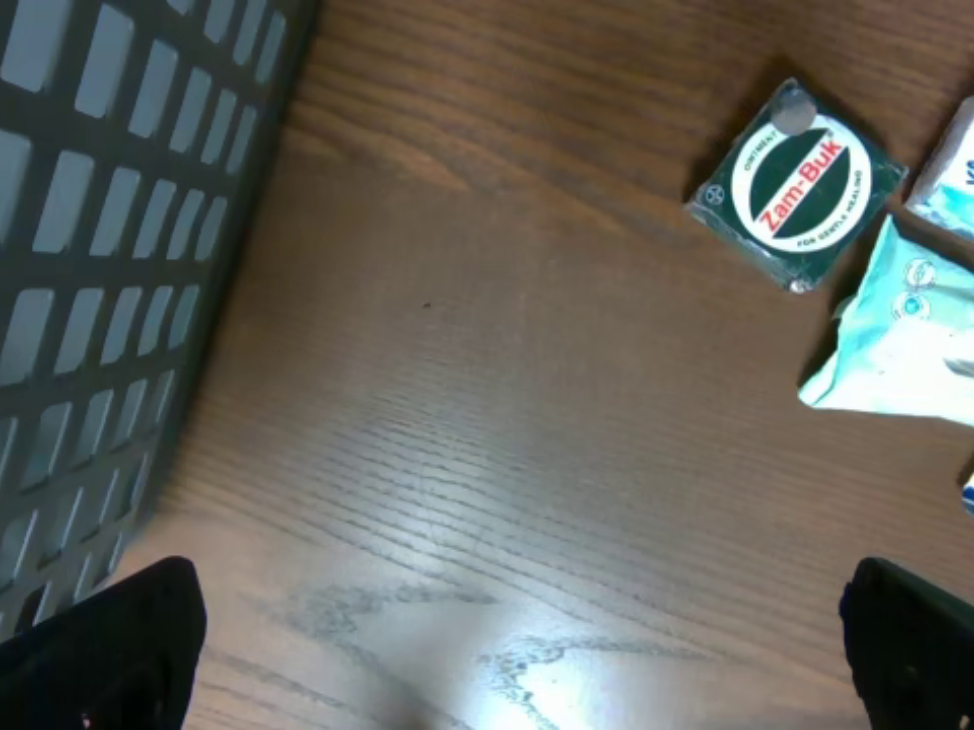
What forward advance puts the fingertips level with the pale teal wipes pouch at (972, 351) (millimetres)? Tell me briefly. 164 millimetres more.
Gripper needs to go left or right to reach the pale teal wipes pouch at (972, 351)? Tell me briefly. right
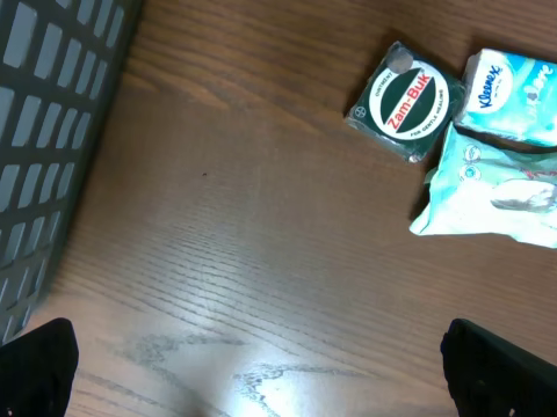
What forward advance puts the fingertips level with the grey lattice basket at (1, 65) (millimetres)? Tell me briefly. 94 millimetres more.
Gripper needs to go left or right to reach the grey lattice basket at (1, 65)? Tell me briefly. left
